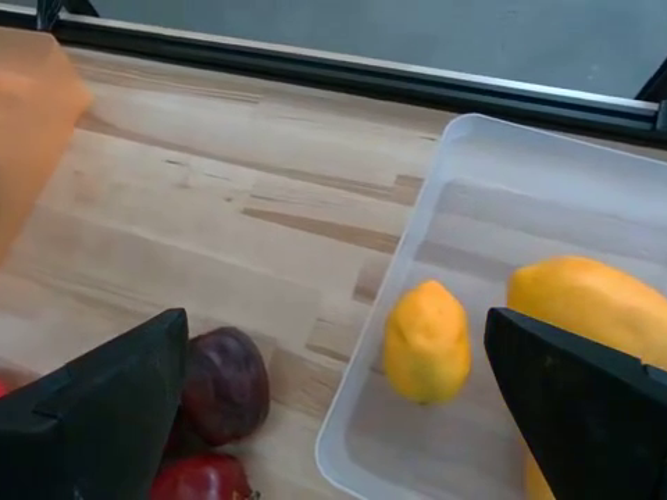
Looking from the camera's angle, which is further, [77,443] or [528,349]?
[528,349]

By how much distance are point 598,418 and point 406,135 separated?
1.130 feet

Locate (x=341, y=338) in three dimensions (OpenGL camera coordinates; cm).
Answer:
(0.5, -6.6, -33.8)

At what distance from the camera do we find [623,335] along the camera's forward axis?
25.4 cm

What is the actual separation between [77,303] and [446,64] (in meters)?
1.479

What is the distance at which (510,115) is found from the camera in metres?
0.389

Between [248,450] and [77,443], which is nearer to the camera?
[77,443]

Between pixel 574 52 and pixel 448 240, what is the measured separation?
4.878 feet

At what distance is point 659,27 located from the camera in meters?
1.504

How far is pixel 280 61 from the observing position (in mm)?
426

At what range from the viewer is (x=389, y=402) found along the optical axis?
319 millimetres

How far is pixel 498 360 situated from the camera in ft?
0.342

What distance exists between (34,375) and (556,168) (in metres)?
0.437

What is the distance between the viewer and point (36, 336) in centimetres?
36.1

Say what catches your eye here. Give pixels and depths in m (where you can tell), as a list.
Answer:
- wooden desk (198, 209): 0.390 m
- clear basket (630, 195)

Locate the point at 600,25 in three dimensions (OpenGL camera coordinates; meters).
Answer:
(0.878, 0.740, -1.534)

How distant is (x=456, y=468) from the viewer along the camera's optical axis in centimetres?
30.0

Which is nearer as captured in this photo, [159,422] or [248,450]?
[159,422]
